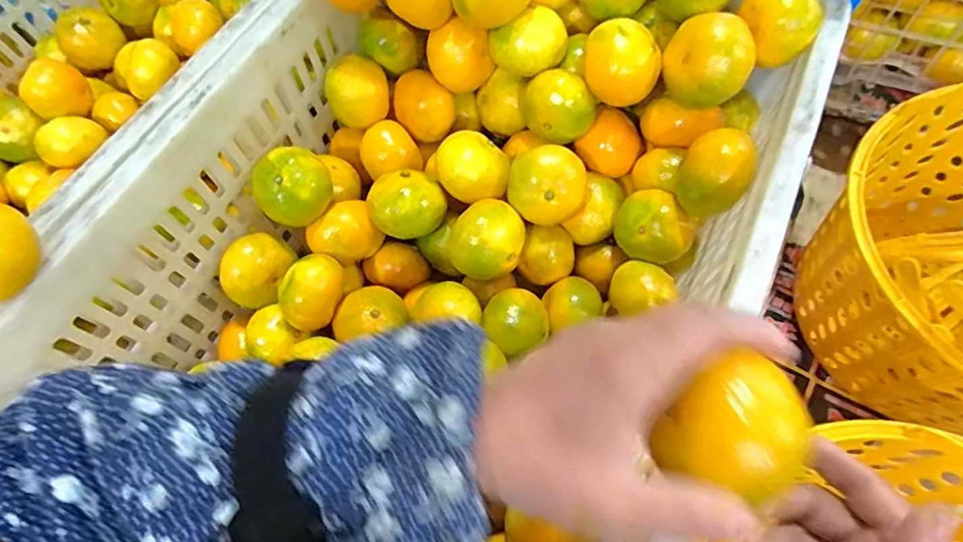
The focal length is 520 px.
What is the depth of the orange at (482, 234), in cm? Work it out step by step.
Opposite edges: (487, 198), (487, 280)
True size ≈ 6.9 cm
Size in the image = 280 - 198 = 82 px
Depth = focal length × true size / size in the image = 520 × 6.9 / 82 = 43.8 cm
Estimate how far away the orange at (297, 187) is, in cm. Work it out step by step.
Opposite edges: (250, 186), (333, 186)
True size ≈ 7.3 cm
Size in the image = 333 - 250 = 83 px
Depth = focal length × true size / size in the image = 520 × 7.3 / 83 = 45.7 cm
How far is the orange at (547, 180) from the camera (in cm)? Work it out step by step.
Opposite edges: (547, 144), (547, 226)
True size ≈ 7.0 cm
Size in the image = 226 - 144 = 82 px
Depth = focal length × true size / size in the image = 520 × 7.0 / 82 = 44.4 cm
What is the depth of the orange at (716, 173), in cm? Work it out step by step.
Opposite edges: (716, 129), (716, 214)
True size ≈ 6.7 cm
Size in the image = 214 - 129 = 85 px
Depth = focal length × true size / size in the image = 520 × 6.7 / 85 = 41.0 cm
